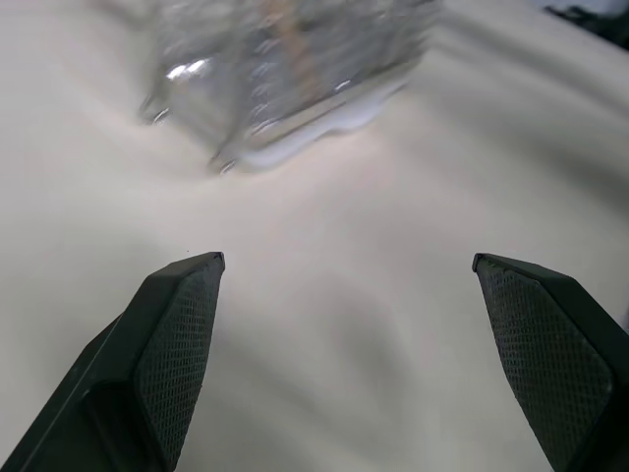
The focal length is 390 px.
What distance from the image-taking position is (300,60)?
0.209 m

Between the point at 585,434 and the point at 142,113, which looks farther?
the point at 142,113

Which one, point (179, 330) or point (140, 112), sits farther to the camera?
point (140, 112)

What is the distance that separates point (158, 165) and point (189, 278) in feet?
0.444

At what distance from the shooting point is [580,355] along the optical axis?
6.2cm

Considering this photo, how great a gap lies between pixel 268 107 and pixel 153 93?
0.201 feet

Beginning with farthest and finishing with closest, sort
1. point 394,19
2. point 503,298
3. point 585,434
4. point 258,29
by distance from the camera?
point 394,19, point 258,29, point 503,298, point 585,434

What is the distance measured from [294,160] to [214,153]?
0.148 feet

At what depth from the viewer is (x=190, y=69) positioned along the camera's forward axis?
183mm

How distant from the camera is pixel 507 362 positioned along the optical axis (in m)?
0.085

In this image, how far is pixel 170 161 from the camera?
0.198 m

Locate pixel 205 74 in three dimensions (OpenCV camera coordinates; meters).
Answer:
(-0.051, -0.076, 0.181)

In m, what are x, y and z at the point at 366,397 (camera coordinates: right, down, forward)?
(0.018, 0.055, 0.132)

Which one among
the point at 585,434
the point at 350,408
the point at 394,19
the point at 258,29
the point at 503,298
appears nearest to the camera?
the point at 585,434

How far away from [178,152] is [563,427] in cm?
19.4

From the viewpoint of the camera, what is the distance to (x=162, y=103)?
8.12 inches

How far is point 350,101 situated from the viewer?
270 mm

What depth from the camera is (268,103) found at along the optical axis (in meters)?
0.208

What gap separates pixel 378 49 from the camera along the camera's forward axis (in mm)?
266

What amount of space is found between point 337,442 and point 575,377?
77 mm

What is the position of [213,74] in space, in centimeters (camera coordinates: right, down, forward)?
(-4.7, -7.5, 17.9)

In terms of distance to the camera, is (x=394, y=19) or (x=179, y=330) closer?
(x=179, y=330)

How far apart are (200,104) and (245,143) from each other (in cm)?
3.0
